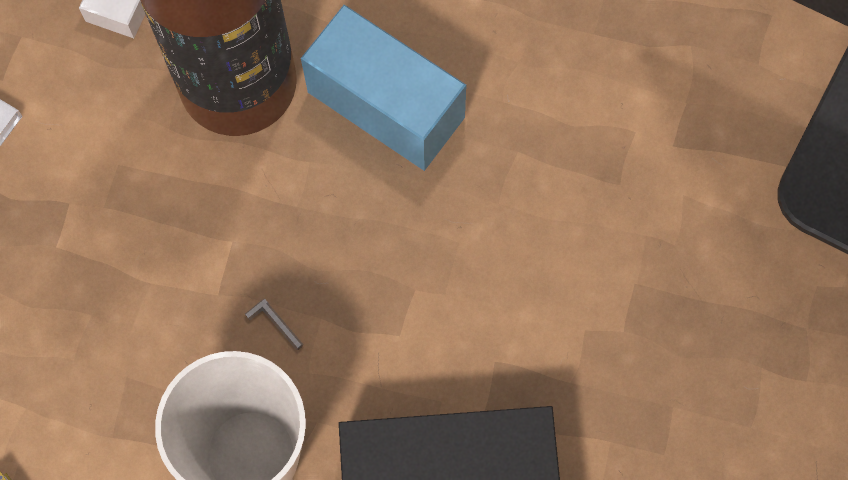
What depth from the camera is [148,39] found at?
1015mm

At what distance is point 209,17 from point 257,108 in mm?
138

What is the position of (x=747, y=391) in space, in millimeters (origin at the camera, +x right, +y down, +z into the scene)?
(195, 91, 943)

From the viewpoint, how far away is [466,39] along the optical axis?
1013mm

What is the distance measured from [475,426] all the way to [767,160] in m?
0.263

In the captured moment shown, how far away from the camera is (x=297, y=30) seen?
1.016m

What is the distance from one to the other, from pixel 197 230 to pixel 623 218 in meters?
0.266

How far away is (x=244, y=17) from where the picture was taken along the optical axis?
84.8 cm

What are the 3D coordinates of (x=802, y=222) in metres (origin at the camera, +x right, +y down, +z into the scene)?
(0.233, -0.011, 0.964)

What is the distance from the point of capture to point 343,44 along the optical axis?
3.121 ft

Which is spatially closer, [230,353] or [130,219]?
[230,353]

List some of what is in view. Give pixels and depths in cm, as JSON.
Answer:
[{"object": "cup", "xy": [231, 420], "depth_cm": 93.7}]

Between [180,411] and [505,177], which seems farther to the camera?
[505,177]

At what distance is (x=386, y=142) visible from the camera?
0.985m

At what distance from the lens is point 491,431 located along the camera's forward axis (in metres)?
0.888

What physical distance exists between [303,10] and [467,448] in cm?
31.7

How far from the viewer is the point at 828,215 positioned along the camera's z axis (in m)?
0.965
